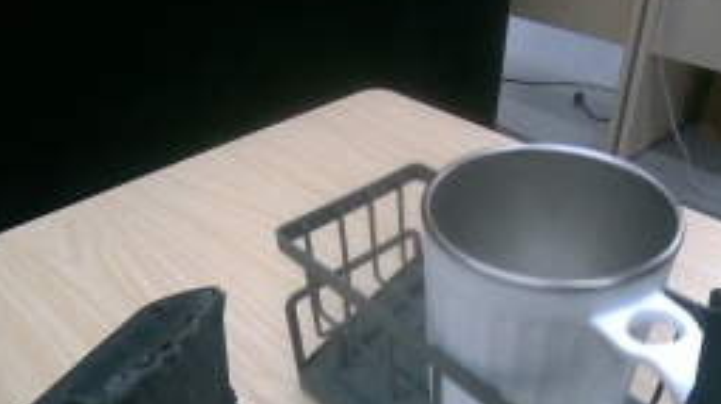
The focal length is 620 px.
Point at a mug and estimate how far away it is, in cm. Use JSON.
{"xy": [541, 295], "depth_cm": 17.9}
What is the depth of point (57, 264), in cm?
43.5
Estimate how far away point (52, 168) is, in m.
0.91
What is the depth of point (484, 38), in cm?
155.0
